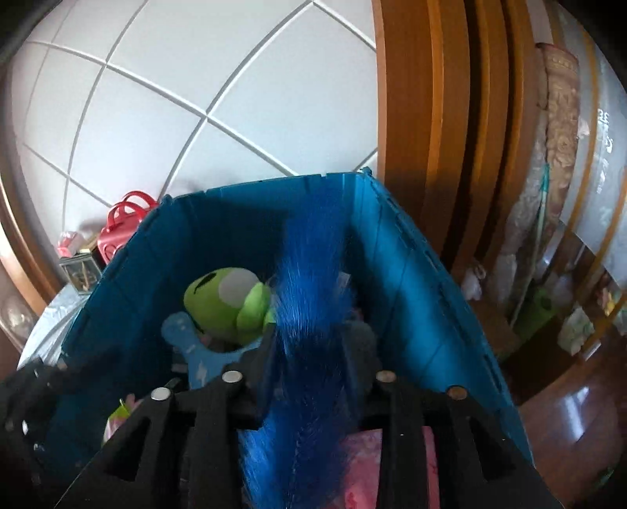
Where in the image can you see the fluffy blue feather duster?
[310,290]

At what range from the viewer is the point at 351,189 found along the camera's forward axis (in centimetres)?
43.1

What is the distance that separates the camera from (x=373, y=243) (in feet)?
1.18

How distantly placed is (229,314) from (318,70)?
57.1cm

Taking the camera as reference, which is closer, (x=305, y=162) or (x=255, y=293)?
(x=255, y=293)

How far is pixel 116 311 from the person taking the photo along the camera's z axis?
0.770ft

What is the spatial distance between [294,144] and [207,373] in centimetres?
55.7

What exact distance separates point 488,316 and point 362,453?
2.721 ft

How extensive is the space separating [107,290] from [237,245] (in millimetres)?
293

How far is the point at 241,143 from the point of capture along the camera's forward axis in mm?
551

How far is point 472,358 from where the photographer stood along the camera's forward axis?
133 mm

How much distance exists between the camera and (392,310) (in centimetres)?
29.1

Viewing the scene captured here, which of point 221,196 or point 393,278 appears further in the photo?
point 221,196

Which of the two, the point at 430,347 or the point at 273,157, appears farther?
the point at 273,157

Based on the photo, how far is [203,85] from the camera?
1.420 ft

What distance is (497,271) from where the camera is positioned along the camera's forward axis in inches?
28.24

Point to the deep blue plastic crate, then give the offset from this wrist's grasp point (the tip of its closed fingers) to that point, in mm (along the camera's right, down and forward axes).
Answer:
(396, 274), offset (103, -28, 148)

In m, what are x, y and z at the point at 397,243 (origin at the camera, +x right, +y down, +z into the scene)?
(0.103, -0.028, 0.269)

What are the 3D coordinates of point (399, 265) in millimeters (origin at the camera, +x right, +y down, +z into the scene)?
(104, -2, 268)
